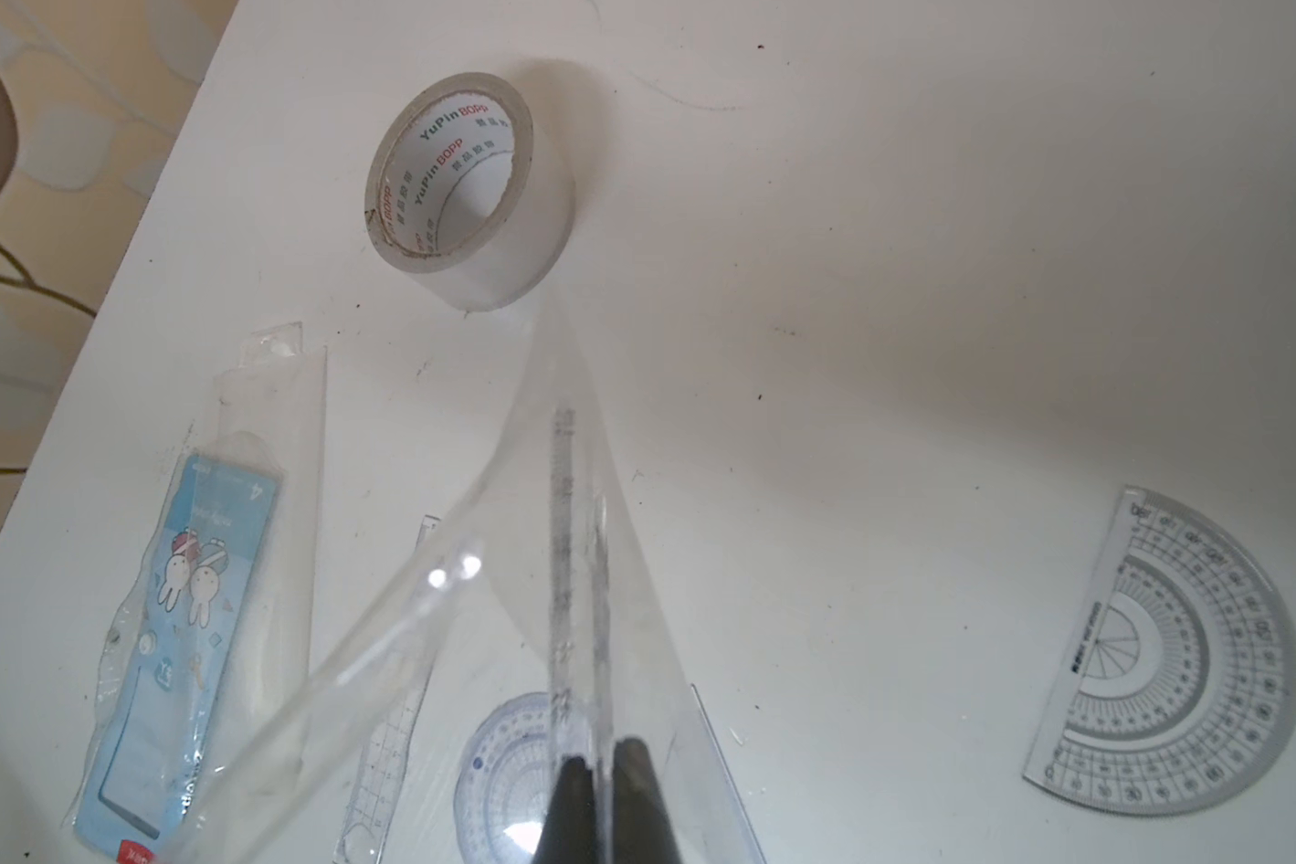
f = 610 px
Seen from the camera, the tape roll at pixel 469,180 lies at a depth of 14 in.
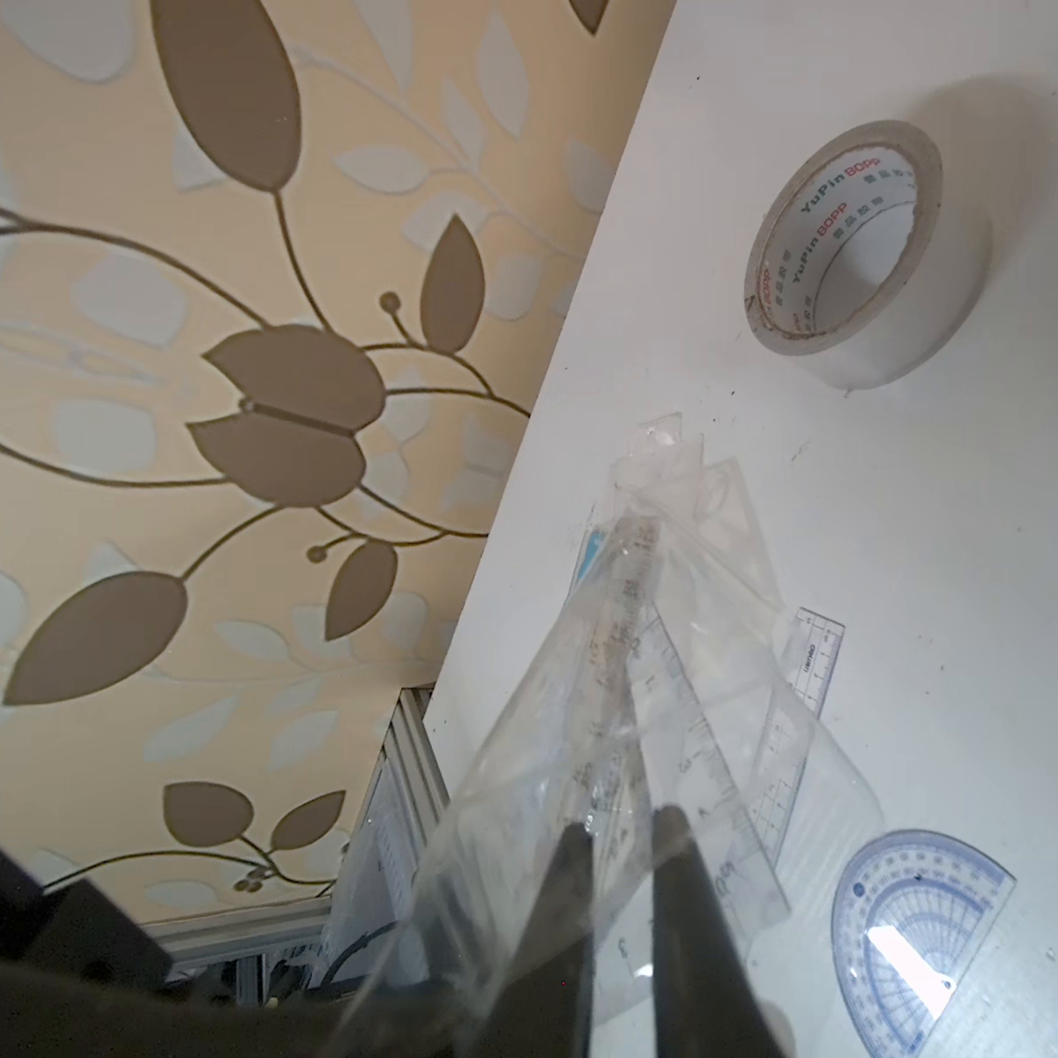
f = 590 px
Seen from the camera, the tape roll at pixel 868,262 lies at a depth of 12 in.
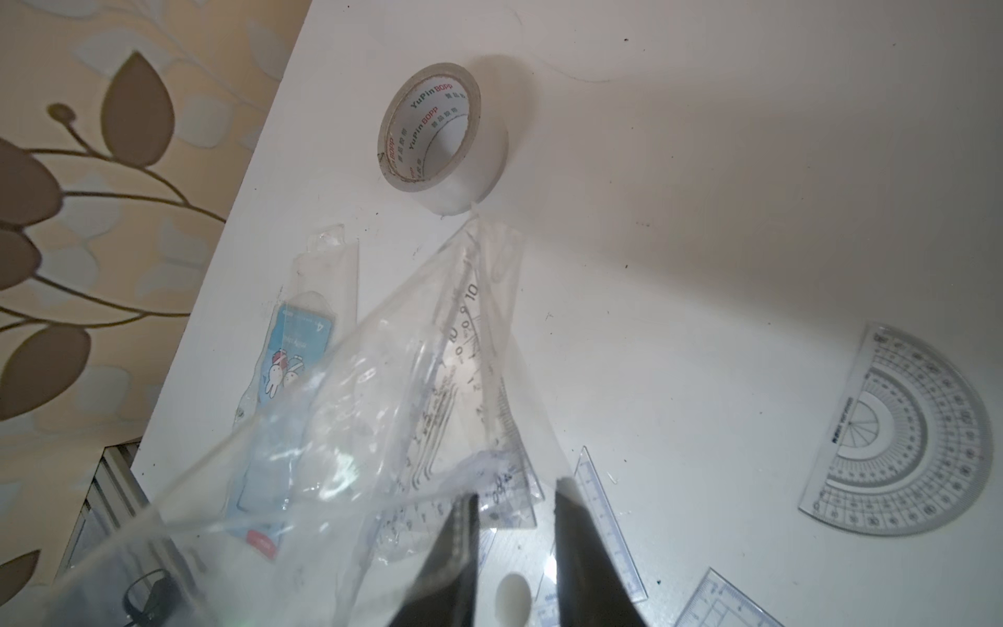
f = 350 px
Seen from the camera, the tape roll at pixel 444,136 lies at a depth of 12 in.
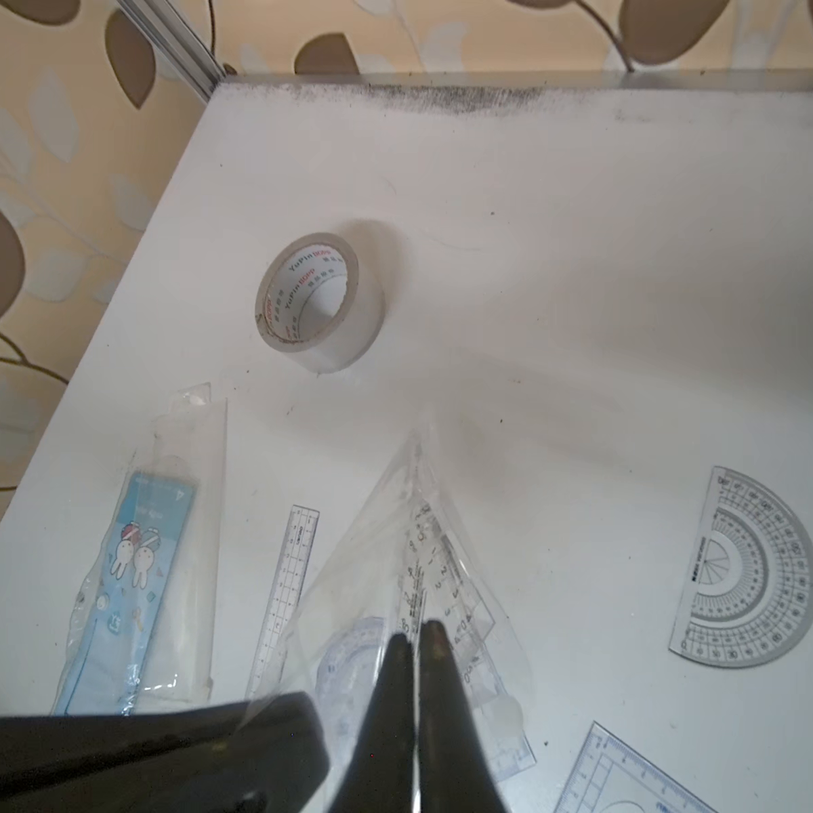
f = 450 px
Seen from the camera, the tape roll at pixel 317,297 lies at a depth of 16 in.
